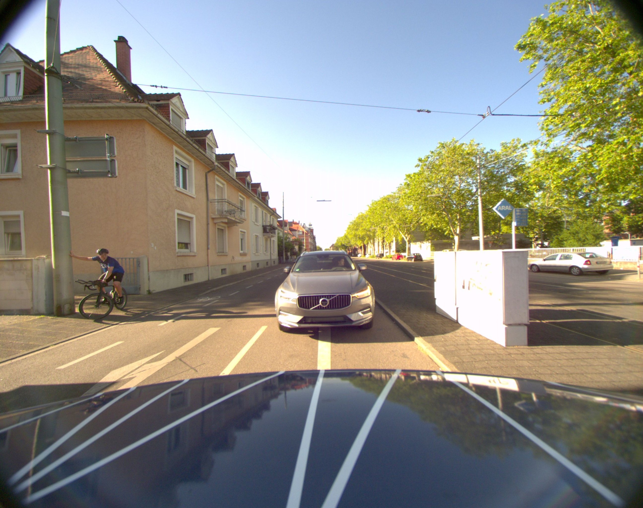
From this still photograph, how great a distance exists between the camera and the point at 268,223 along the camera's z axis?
29185mm

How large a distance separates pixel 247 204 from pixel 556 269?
24267mm

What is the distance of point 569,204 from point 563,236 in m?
31.2

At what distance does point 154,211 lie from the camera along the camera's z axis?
9730 mm

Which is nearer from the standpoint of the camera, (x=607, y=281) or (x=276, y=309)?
(x=276, y=309)

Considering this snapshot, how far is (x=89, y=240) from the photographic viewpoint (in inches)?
363

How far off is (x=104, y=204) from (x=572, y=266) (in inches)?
979

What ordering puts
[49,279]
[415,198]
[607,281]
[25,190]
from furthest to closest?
[415,198] → [607,281] → [25,190] → [49,279]

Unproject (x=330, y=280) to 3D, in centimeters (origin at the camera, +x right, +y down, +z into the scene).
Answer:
(16, 51, 478)

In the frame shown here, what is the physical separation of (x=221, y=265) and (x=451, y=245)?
4234 centimetres

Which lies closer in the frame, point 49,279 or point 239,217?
point 49,279

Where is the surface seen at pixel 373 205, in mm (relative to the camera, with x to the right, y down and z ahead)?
(13565, -13549, 59723)

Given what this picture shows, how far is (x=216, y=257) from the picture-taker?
49.6 feet

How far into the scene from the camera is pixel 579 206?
1504 inches

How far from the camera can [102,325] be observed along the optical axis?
5.86 metres

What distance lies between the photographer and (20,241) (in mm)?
9243

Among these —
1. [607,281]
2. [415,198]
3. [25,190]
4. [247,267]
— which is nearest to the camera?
[25,190]

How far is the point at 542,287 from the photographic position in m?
9.14

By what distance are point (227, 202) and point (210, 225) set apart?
5.99 feet

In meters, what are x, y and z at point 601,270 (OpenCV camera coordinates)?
(16.27, 0.84, 13.16)

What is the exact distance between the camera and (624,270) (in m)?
14.6

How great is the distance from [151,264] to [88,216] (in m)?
3.10

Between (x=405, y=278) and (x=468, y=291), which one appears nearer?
(x=468, y=291)
